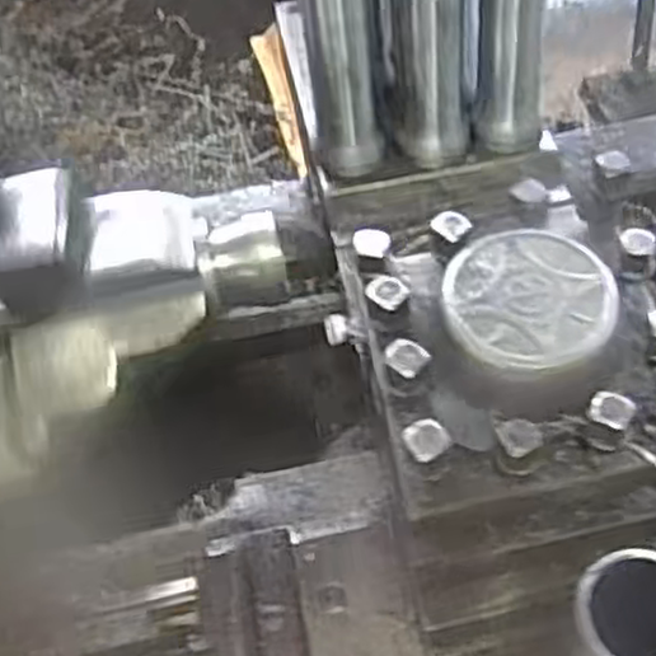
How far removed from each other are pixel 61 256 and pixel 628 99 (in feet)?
1.72

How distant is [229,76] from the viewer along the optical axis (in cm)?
205.6

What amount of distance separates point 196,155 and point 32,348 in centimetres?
127.4

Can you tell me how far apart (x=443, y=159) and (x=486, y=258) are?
0.921 ft

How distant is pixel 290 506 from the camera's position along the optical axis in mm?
654

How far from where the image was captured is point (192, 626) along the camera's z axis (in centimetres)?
59.7

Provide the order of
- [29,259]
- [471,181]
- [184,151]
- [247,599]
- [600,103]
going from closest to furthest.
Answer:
1. [29,259]
2. [247,599]
3. [471,181]
4. [600,103]
5. [184,151]

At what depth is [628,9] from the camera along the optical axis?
2.09 meters

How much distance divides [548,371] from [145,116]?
157.7 centimetres

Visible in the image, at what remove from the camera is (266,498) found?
2.156 feet

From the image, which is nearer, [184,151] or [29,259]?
[29,259]

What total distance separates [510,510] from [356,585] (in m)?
0.13

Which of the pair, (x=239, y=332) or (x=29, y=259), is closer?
(x=29, y=259)

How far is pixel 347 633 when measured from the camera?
1.847 feet

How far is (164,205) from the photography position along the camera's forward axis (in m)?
0.56

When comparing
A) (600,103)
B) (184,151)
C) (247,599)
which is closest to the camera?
(247,599)

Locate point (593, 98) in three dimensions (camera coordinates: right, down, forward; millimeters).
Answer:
(240, -209, 822)

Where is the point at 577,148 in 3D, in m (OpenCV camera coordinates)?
(0.210, -0.152, 0.765)

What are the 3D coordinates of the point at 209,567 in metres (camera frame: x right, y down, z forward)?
(-0.073, 0.151, 0.606)

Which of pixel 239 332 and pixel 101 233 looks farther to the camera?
pixel 239 332

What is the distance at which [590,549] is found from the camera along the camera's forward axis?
0.51 metres

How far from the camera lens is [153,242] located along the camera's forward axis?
54.0 cm
